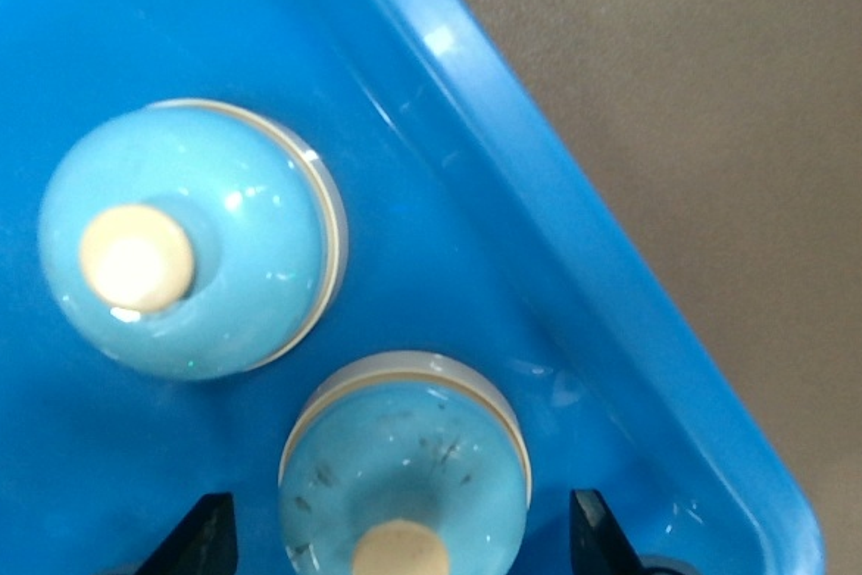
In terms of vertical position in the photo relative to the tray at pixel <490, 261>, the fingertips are further down.
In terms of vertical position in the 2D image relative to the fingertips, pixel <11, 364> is further up.
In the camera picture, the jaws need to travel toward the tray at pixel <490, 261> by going up.
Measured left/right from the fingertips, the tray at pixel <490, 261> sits 2.3 cm right.
